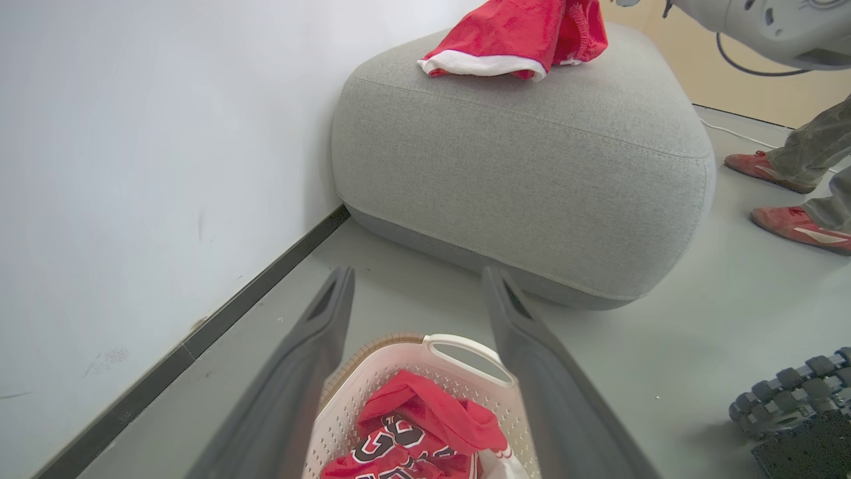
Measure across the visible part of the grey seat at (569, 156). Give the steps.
True size ~ 51.9 cm
Opposite edges: (351, 75), (708, 208)
Size in pixels = sqrt((708 - 351)**2 + (208 - 75)**2) = 381 px
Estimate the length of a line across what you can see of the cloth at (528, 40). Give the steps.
True size ~ 22.2 cm
Opposite edges: (443, 40), (607, 40)
Size in pixels = 607 - 443 = 164 px
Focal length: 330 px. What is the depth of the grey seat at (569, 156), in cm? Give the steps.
Distance = focal length * true size / size in pixels = 330 * 51.9 / 381 = 45.0 cm
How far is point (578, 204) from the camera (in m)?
0.410
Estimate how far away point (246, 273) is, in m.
0.515
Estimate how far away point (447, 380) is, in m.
0.363
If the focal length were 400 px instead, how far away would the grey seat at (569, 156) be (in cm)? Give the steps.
Distance = focal length * true size / size in pixels = 400 * 51.9 / 381 = 54.5 cm
